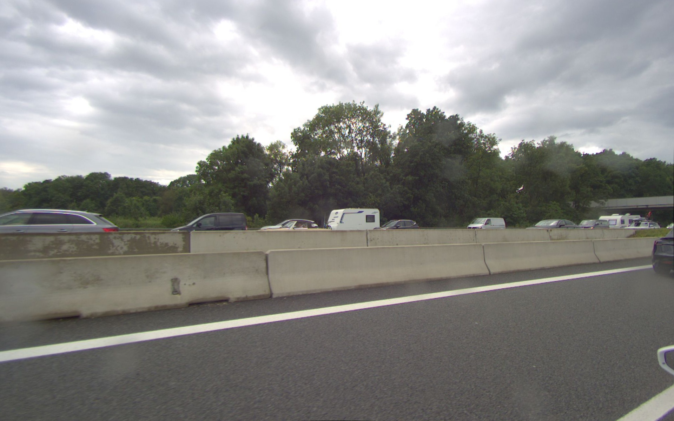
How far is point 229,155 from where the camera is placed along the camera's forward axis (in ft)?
162

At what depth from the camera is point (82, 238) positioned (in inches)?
331

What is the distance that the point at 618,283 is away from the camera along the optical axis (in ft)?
26.5

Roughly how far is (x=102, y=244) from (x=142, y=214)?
71740mm

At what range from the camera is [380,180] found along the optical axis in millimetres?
49887

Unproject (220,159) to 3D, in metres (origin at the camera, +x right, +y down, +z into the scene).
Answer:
(-17.45, -7.47, 50.55)

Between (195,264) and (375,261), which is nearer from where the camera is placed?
(195,264)

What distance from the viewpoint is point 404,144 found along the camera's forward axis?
56.1 metres

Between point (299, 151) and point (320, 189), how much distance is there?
1240 centimetres

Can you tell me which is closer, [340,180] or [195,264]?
[195,264]

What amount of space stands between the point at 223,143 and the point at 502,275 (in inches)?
2041

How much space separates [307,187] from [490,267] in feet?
130

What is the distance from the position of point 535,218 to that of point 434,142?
3287 centimetres

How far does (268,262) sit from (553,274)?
717cm

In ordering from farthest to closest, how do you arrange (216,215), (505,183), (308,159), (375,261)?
(505,183)
(308,159)
(216,215)
(375,261)

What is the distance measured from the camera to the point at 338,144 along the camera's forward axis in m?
58.6

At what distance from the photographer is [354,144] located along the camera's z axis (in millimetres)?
70870

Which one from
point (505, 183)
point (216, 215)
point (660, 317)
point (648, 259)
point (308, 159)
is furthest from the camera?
point (505, 183)

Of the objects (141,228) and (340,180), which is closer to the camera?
(141,228)

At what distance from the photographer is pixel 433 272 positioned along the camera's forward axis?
8.14 metres

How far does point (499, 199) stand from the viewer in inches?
2626

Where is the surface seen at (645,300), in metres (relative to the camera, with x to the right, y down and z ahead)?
(5.44, 1.50, 6.16)

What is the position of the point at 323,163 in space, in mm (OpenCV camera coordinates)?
(-2287, -6765, 48820)
